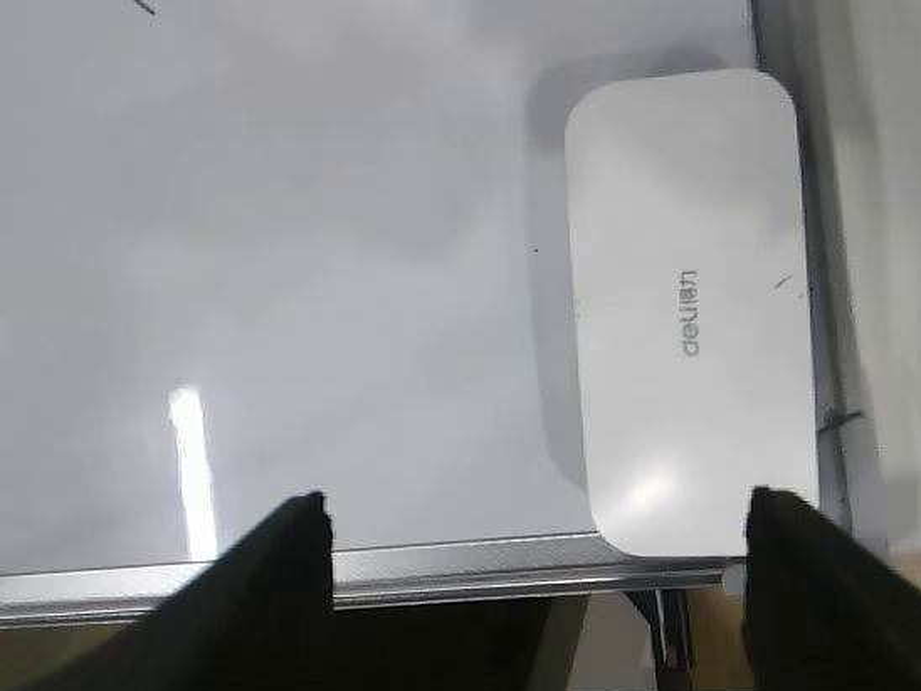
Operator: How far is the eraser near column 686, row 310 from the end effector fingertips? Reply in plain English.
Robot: The straight-line distance between the gripper tips and the eraser near column 686, row 310 is 124mm.
